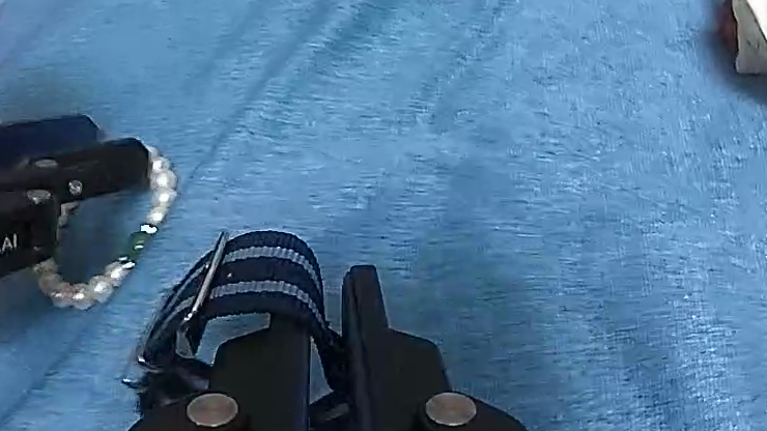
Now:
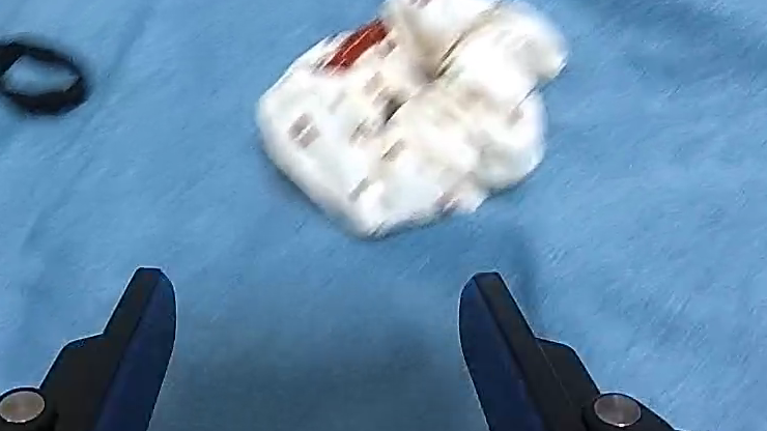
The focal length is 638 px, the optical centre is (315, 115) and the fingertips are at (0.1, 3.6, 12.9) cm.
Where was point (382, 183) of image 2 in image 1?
out of view
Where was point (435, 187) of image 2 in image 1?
out of view
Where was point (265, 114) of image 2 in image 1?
[754, 6]
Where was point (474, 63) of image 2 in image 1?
out of view
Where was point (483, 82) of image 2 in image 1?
out of view
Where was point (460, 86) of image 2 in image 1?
out of view
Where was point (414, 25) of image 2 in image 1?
out of view
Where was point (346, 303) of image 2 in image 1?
out of view
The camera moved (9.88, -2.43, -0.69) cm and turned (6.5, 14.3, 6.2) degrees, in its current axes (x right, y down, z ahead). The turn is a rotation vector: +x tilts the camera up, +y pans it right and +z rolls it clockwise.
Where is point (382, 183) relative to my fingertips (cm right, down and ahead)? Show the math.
Same point in image 1: out of view, so can't triangulate
Depth ≈ 18.1 cm
Right of the camera = (x − centre x) × depth / focal length = (382 − 315) × 18.1 / 638 = 1.9 cm
Down from the camera = (y − centre y) × depth / focal length = (183 − 115) × 18.1 / 638 = 1.9 cm
From the fingertips = (right, down, depth) − fingertips = (1.9, 1.9, 18.1) − (0.1, 3.6, 12.9) = (1.8, -1.7, 5.2) cm
Between the fingers? no
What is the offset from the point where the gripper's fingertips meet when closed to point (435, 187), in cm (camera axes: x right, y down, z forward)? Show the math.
Same point in image 1: out of view, so can't triangulate
Depth ≈ 17.7 cm
Right of the camera = (x − centre x) × depth / focal length = (435 − 315) × 17.7 / 638 = 3.3 cm
Down from the camera = (y − centre y) × depth / focal length = (187 − 115) × 17.7 / 638 = 2.0 cm
From the fingertips = (right, down, depth) − fingertips = (3.3, 2.0, 17.7) − (0.1, 3.6, 12.9) = (3.2, -1.6, 4.8) cm
Between the fingers? no
